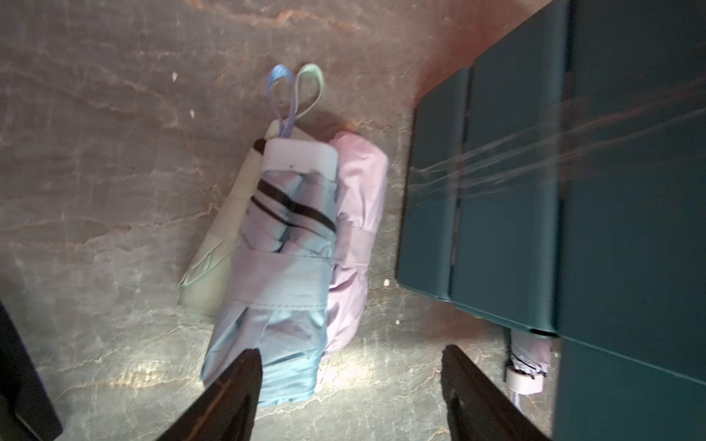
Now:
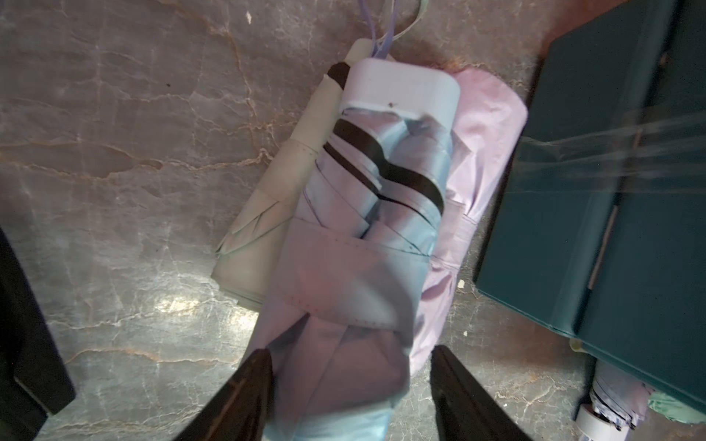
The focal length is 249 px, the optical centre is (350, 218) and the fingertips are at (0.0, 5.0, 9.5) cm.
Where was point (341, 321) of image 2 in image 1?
[269, 308]
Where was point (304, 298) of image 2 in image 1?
[244, 298]
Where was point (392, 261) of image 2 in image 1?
[300, 264]
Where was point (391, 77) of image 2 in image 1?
[289, 149]
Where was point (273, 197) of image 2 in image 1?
[221, 237]
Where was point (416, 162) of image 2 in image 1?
[308, 200]
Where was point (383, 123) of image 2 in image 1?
[287, 178]
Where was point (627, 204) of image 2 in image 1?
[462, 205]
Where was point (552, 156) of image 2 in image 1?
[425, 178]
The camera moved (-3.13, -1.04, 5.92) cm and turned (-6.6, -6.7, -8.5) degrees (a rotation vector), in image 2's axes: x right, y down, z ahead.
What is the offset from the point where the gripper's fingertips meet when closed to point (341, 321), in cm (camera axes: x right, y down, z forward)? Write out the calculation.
Match in image 1: (269, 308)
Lens distortion: small
Corrected for the turn = (269, 308) rotated by (6.6, 6.7, 8.5) degrees = (293, 265)
Shift in y = 265 - 321 = -56 px
Pixels from centre = 265 - 218 = 47 px
Depth = (focal length * move down - pixels from centre * move ahead) / shift = (249 * (-1.04) - 47 * 5.92) / (-56) = (-258.96 - 278.24) / (-56) = -537.2 / (-56) = 9.6 cm
Right of the camera ~ -0.4 cm
Down from the camera ~ 3.7 cm
From the fingertips = (right, down, depth) - fingertips = (-0.4, 3.7, 9.6) - (0.0, 5.0, 9.5) = (-0.4, -1.3, 0.1) cm
Between the fingers? maybe
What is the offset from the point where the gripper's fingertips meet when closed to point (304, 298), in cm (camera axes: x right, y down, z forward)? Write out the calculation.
Match in image 1: (244, 298)
Lens distortion: small
Corrected for the turn = (244, 298) rotated by (6.6, 6.7, 8.5) degrees = (271, 252)
Shift in y = 252 - 298 = -46 px
Pixels from centre = 252 - 218 = 34 px
Depth = (focal length * move down - pixels from centre * move ahead) / shift = (249 * (-1.04) - 34 * 5.92) / (-46) = (-258.96 - 201.28) / (-46) = -460.24 / (-46) = 10.0 cm
Right of the camera ~ -1.8 cm
Down from the camera ~ 3.0 cm
From the fingertips = (right, down, depth) - fingertips = (-1.8, 3.0, 10.0) - (0.0, 5.0, 9.5) = (-1.8, -2.0, 0.5) cm
Between the fingers? maybe
